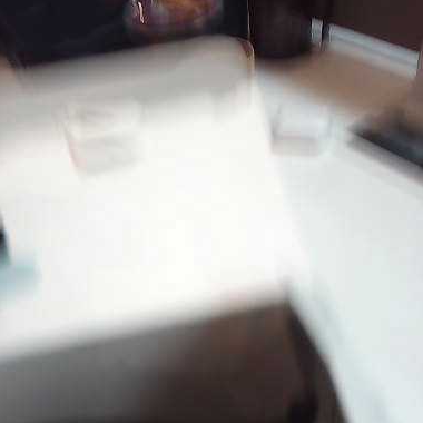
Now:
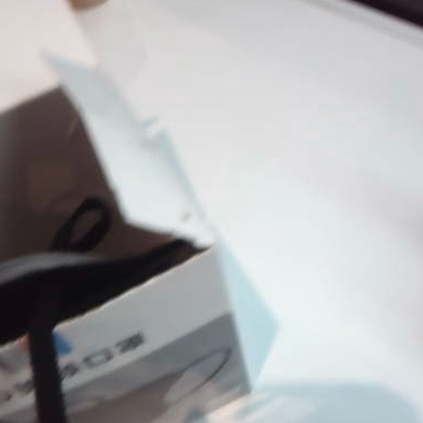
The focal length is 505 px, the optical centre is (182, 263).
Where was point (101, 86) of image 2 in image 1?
[321, 306]
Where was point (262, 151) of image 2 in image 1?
[388, 349]
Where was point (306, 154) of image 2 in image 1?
out of view
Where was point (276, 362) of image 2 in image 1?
out of view
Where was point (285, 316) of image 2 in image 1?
out of view
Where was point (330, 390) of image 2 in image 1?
out of view
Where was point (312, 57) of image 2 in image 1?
out of view
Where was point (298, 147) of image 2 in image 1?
out of view
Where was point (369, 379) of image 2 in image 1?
out of view
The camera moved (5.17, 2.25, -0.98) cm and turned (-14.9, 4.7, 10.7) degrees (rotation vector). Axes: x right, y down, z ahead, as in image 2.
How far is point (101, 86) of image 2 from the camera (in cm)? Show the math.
Match in image 1: (321, 306)
Lens distortion: small
With the camera's turn undone = (321, 306) rotated by (14.9, -4.7, -10.7) degrees = (273, 152)
Parallax in x = 273 − 101 = 172 px
Pixels from centre = 273 − 182 = 91 px
Depth = (focal length × move right − pixels from centre × move ahead) / parallax = (505 × 5.17 − 91 × (-0.98)) / 172 = (2610.85 − (-89.18)) / 172 = 2700.03 / 172 = 15.7 cm
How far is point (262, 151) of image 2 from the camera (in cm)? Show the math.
Match in image 1: (388, 349)
Lens distortion: small
With the camera's turn undone = (388, 349) rotated by (14.9, -4.7, -10.7) degrees = (341, 182)
Parallax in x = 341 − 262 = 79 px
Pixels from centre = 341 − 182 = 159 px
Depth = (focal length × move right − pixels from centre × move ahead) / parallax = (505 × 5.17 − 159 × (-0.98)) / 79 = (2610.85 − (-155.82)) / 79 = 2766.67 / 79 = 35.0 cm
